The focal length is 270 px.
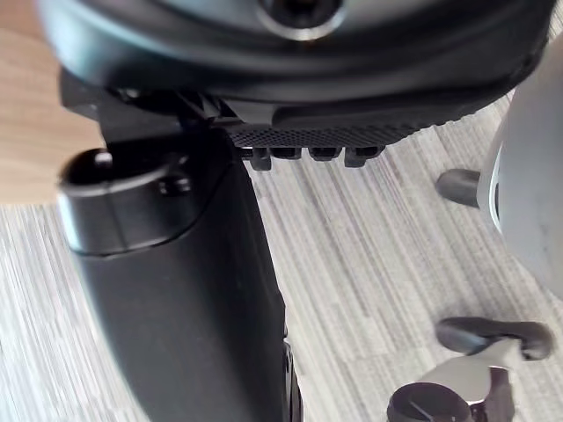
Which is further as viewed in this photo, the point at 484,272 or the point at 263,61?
the point at 484,272

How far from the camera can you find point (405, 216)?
553 mm

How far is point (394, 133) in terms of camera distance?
0.254 ft

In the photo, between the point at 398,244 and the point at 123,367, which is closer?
the point at 123,367

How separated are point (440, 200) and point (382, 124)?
535 millimetres

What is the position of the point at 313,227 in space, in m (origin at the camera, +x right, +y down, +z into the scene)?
(0.062, 0.032, 0.639)

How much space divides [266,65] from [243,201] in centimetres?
2.9

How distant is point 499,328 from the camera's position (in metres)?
0.482

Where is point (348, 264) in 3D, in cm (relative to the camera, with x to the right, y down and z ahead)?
(14.0, 11.6, 61.0)

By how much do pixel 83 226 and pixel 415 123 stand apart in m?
0.075

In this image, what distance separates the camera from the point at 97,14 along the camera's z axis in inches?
1.45

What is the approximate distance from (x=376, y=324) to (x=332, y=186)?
1.070 ft

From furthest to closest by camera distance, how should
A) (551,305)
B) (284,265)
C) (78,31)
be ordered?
(284,265)
(551,305)
(78,31)

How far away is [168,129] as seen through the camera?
5.1 cm

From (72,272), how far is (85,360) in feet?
1.448

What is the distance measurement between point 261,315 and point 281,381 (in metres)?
0.021

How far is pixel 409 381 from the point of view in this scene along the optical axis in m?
0.578

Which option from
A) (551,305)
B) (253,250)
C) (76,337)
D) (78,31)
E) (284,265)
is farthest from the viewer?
(76,337)

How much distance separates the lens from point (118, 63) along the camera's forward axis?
0.043 m

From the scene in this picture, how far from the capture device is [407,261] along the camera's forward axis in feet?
1.833

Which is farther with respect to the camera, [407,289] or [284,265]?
[284,265]

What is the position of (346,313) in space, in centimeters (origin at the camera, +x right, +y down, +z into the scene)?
(13.7, 23.4, 62.4)

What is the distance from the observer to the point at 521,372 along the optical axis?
0.490 meters
